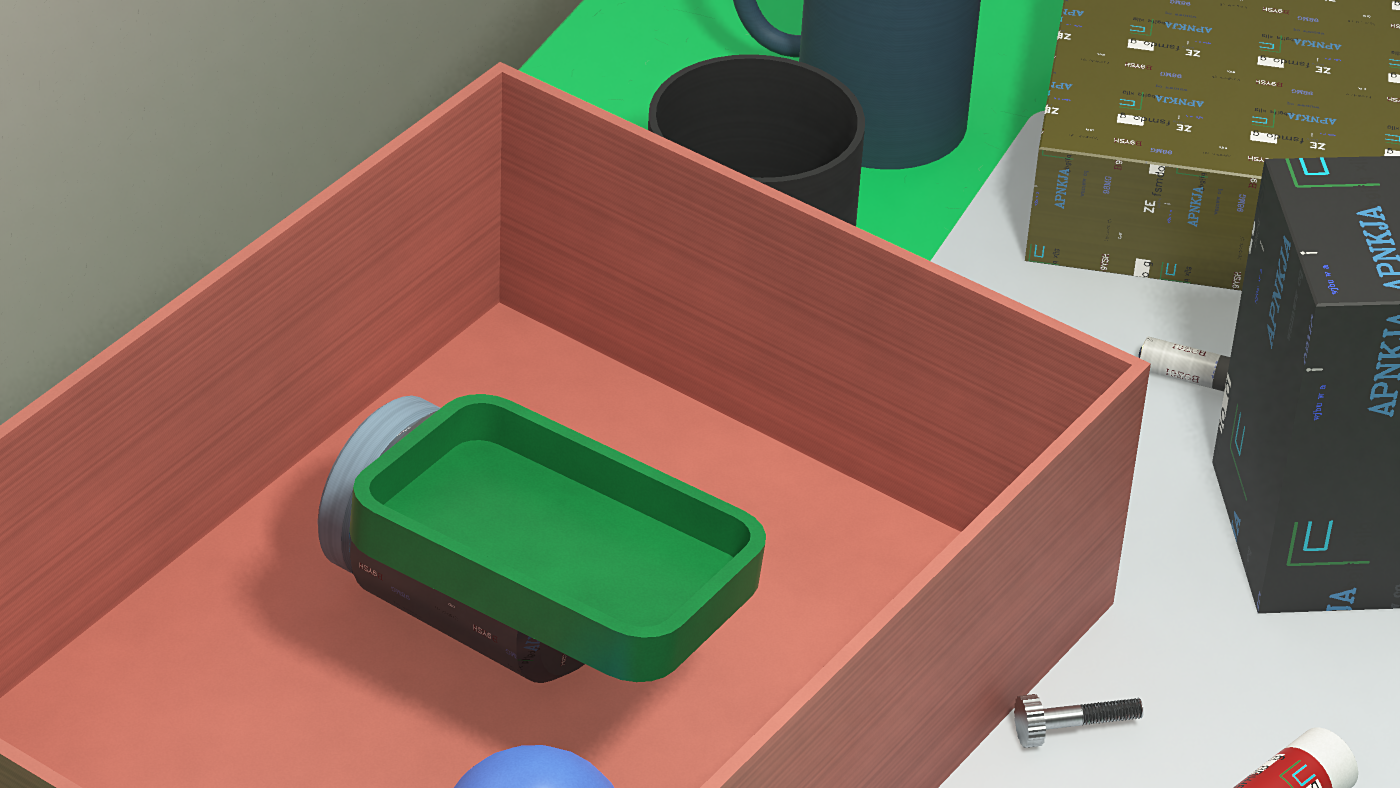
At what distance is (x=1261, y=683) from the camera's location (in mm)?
1433

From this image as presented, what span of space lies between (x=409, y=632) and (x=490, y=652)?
0.053 metres

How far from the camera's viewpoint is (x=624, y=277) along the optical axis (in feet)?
5.011

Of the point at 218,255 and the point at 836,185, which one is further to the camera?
the point at 218,255

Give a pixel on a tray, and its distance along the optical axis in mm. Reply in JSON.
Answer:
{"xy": [558, 536], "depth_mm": 1352}

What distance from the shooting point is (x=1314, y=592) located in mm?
1457

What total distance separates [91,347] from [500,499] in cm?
58.8

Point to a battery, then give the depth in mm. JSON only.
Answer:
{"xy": [1185, 363], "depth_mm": 1558}

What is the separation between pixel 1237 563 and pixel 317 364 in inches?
14.43

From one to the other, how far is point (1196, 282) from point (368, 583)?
0.409 m

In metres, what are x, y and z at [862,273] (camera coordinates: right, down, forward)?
(0.062, -0.046, 1.444)

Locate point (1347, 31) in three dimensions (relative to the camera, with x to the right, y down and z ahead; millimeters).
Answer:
(282, -158, 1660)

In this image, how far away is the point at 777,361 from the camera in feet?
4.917

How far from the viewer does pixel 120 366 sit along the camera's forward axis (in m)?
1.370

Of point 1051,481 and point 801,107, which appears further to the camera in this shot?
point 801,107

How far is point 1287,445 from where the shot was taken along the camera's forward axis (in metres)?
1.409

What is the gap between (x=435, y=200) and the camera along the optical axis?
59.27 inches

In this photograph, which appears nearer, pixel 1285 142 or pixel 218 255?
pixel 1285 142

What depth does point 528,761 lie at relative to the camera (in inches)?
50.78
